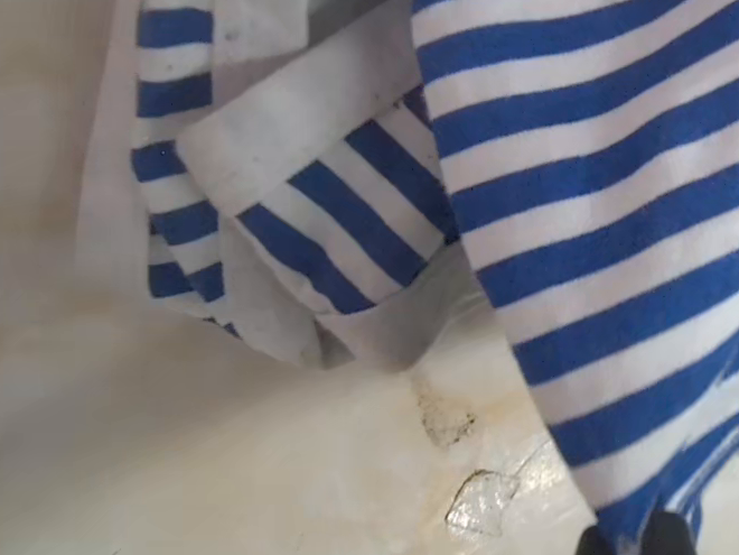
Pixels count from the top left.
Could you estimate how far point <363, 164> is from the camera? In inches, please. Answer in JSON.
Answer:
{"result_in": 4.7}
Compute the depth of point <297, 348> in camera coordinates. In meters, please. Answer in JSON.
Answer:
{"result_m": 0.138}
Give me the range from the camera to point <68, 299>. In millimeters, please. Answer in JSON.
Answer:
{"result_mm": 151}
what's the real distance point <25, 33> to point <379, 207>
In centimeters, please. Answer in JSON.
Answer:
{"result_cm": 6.5}
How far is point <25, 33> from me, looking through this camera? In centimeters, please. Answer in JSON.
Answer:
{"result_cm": 14.0}
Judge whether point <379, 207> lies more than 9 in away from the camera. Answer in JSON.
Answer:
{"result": false}
